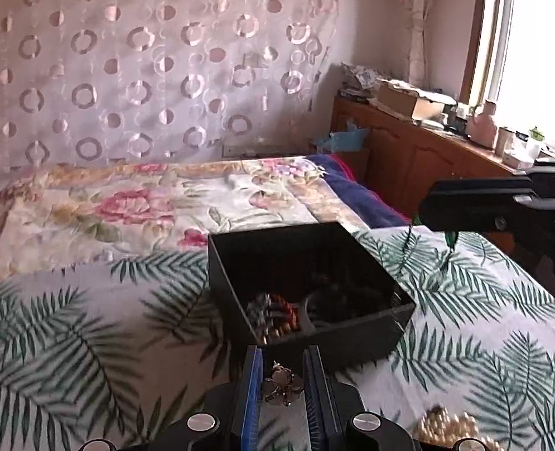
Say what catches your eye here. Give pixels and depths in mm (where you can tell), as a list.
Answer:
- black open box [312,291]: 301 mm
- wooden cabinet [424,159]: 1609 mm
- small flower-shaped metal ornament [281,387]
- floral quilt [150,210]: 1043 mm

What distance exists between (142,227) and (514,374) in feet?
3.025

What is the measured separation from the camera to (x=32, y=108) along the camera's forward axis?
1.511m

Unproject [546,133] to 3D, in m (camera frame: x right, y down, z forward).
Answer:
(1.419, -0.551, 1.376)

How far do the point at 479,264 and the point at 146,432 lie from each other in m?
0.430

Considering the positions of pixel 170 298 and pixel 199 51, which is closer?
pixel 170 298

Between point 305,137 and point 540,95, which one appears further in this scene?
point 305,137

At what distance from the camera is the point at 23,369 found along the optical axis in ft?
0.650

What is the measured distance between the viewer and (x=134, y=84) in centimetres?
172.6

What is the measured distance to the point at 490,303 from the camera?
33.3 centimetres

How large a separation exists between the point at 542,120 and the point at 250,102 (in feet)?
5.644

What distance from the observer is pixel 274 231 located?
0.306m

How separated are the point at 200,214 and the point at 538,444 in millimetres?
994

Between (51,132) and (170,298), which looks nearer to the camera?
(170,298)

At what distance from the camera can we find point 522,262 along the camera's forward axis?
125.0 centimetres

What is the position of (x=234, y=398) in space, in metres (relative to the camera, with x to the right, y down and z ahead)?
(-0.012, 0.048, 0.086)

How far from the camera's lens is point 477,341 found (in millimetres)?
280

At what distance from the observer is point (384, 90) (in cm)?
184.0
